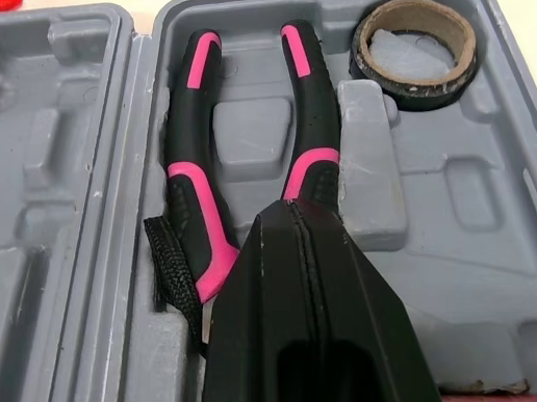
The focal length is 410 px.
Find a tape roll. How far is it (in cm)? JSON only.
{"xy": [417, 16], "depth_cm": 13.8}
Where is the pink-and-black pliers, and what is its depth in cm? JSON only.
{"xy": [200, 224], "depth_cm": 10.6}
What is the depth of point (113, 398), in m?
0.089
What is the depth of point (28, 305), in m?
0.108
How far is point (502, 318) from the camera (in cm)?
9.7
